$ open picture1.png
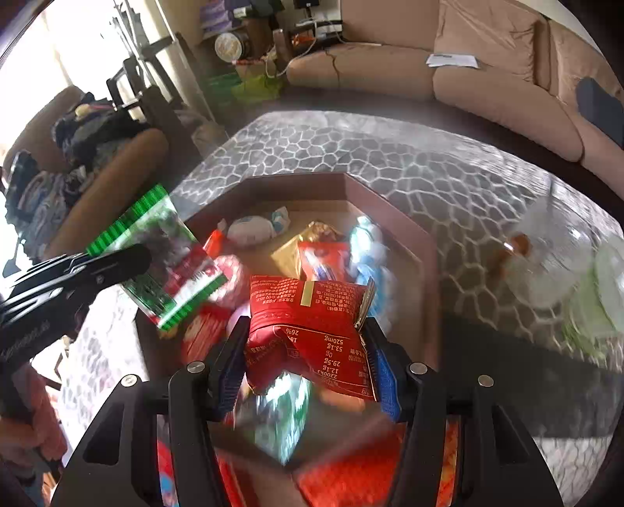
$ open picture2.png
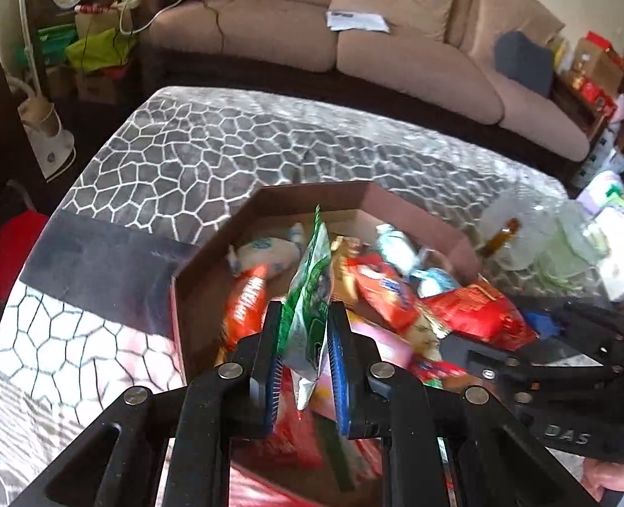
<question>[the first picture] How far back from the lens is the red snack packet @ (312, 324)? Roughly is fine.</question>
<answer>Approximately 10 cm.</answer>
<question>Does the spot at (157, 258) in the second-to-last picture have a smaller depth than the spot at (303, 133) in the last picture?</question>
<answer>Yep.</answer>
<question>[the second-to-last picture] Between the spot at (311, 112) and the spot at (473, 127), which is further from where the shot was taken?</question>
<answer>The spot at (473, 127).</answer>
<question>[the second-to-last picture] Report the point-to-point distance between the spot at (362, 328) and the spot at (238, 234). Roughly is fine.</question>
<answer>Approximately 18 cm.</answer>
